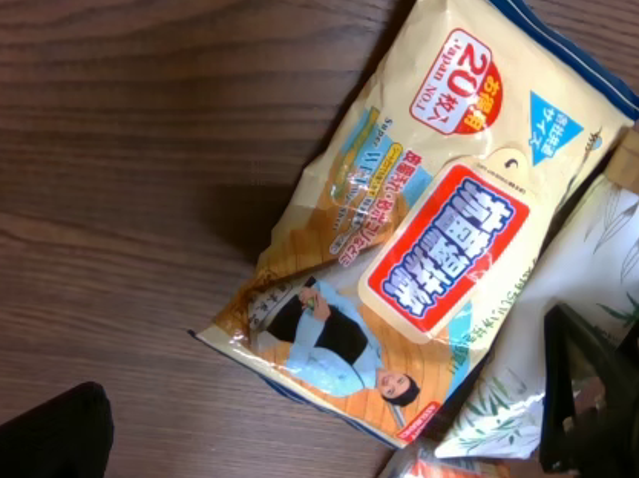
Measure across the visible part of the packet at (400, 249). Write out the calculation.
True span ≈ 19.6 cm
Endpoints: (302, 400), (545, 28)
Span in the image = √((545 - 302)² + (400 - 28)²) = 444 px
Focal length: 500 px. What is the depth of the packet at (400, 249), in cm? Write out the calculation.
Distance from the camera = focal length × true span / span in the image = 500 × 19.6 / 444 = 22.1 cm
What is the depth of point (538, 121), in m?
0.212
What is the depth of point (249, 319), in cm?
21.4
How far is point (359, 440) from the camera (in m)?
0.313
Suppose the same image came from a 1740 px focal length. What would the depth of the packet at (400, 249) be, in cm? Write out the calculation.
Distance from the camera = focal length × true span / span in the image = 1740 × 19.6 / 444 = 76.8 cm
